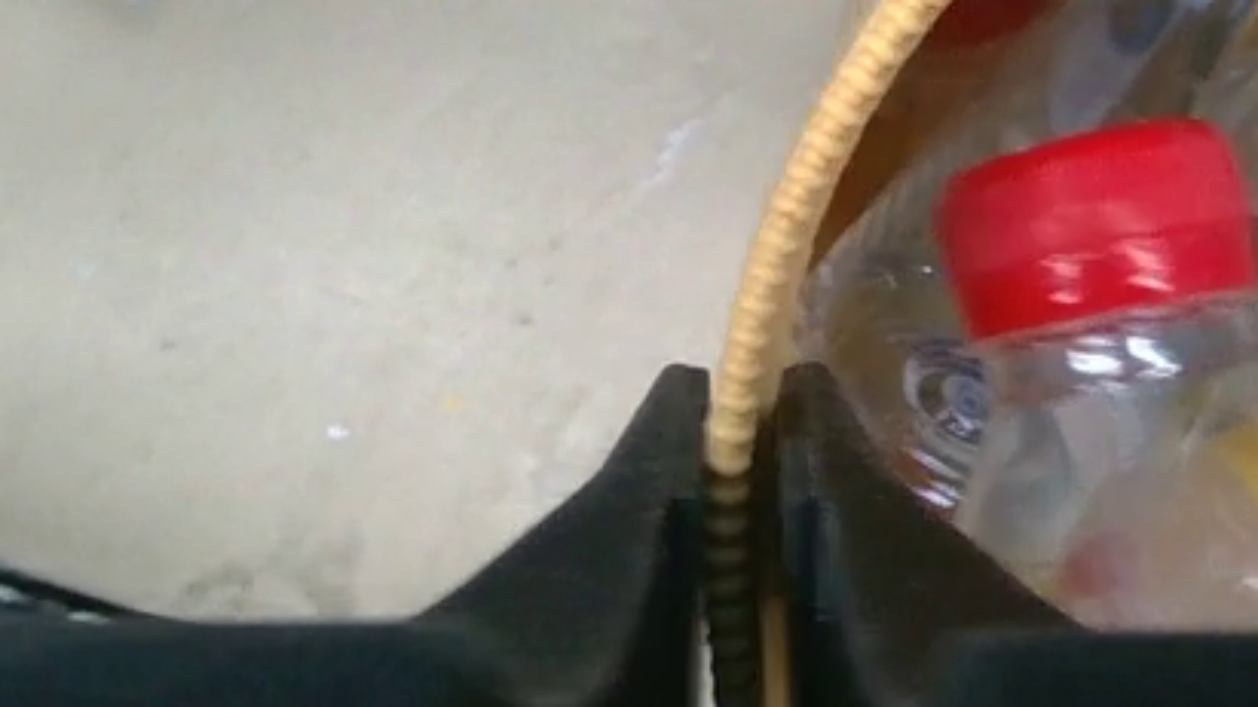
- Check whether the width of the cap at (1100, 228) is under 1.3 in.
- yes
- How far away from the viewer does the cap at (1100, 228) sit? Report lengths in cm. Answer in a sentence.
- The distance from the camera to the cap at (1100, 228) is 13.9 cm.
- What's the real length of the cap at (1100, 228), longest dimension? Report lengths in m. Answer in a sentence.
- The longest visible dimension of the cap at (1100, 228) is 0.033 m.
